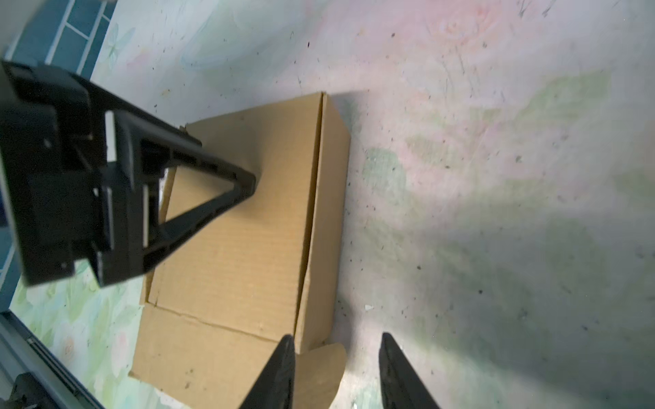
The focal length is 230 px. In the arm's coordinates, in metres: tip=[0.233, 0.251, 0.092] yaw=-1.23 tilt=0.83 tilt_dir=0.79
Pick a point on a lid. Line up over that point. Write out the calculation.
Lid: at (248, 248)
Going straight down, the gripper lands at: (378, 317)
Offset right in the picture ≈ -0.072 m
Offset up in the picture ≈ 0.043 m
Picture right, in the arm's axes = (cos(yaw), sin(yaw)) = (cos(-1.23), sin(-1.23)) = (0.334, -0.942)
Picture up, in the arm's axes = (-sin(yaw), cos(yaw)) = (0.942, 0.334)
Move = offset right × picture right + offset up × picture up = -0.072 × (0.334, -0.942) + 0.043 × (0.942, 0.334) = (0.016, 0.082) m
Goal = tip + move = (0.233, 0.251) + (0.016, 0.082) = (0.249, 0.333) m
Length of the move = √(0.016² + 0.082²) = 0.084 m
Lined up to begin with (within 0.02 m)? 0.084 ≥ 0.02, so no
